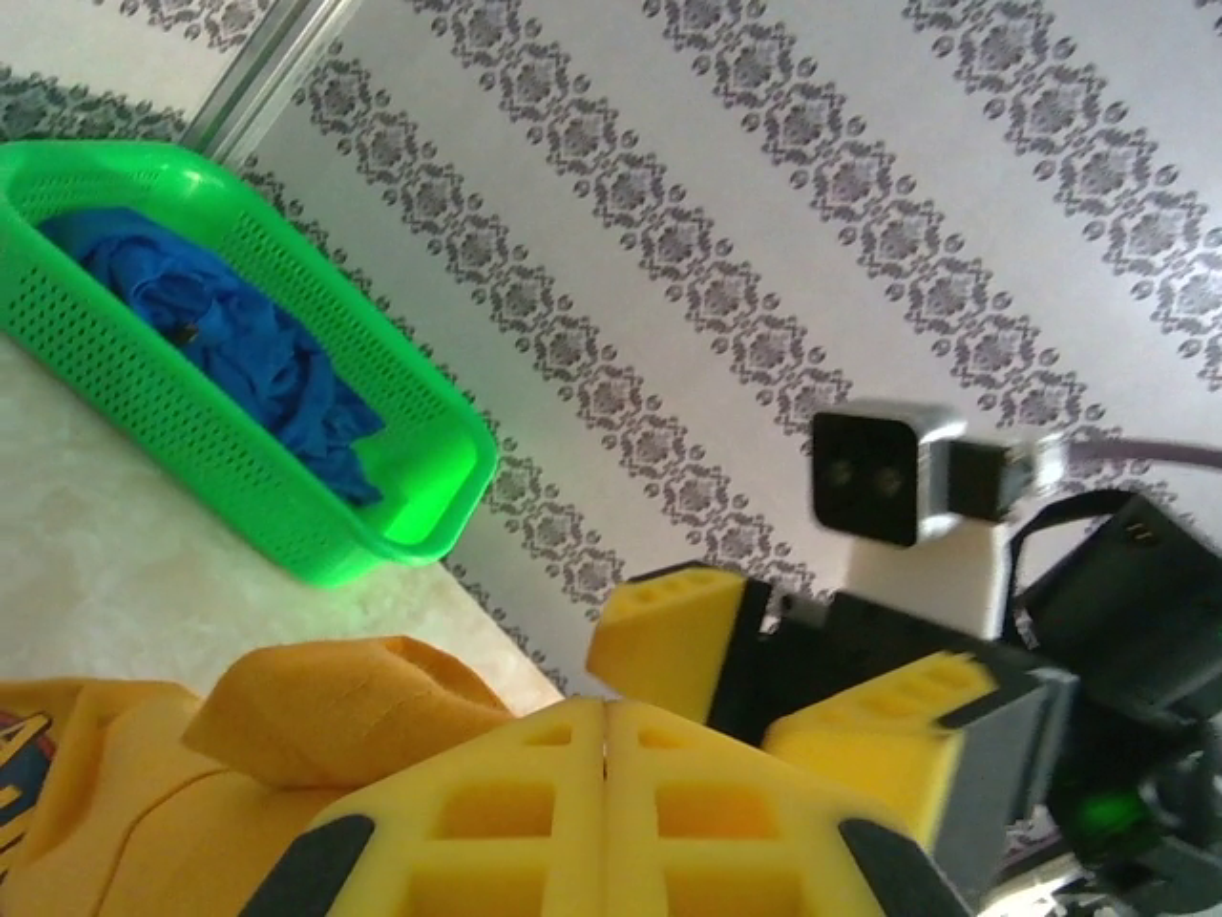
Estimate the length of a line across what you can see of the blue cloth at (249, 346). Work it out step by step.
Real size ≈ 25.7 cm
Edges: (96, 210), (354, 440)
Size in pixels = √((354 - 96)² + (440 - 210)²) = 346 px
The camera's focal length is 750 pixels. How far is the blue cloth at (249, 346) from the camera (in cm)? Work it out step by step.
Depth = focal length × real size / size in pixels = 750 × 25.7 / 346 = 55.7 cm
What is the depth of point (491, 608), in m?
0.771
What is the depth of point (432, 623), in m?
0.627
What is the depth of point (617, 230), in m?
0.642
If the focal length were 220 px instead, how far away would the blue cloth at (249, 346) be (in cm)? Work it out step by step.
Depth = focal length × real size / size in pixels = 220 × 25.7 / 346 = 16.3 cm
